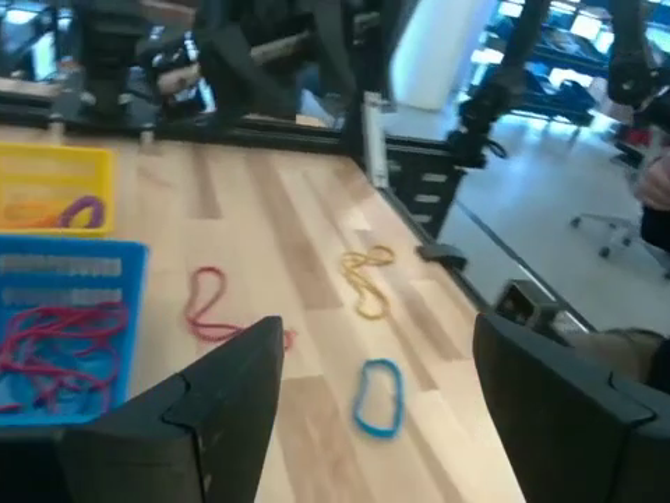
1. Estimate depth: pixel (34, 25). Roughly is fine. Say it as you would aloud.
two hundred thirty centimetres
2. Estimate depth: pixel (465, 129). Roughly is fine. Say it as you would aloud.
eighty-one centimetres
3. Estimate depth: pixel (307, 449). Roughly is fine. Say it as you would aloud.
twenty-eight centimetres
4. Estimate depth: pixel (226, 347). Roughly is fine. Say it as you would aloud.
eight centimetres
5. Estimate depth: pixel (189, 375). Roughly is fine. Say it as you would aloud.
seven centimetres
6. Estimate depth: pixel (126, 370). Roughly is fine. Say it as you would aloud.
twenty-four centimetres
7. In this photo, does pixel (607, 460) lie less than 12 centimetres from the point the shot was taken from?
yep
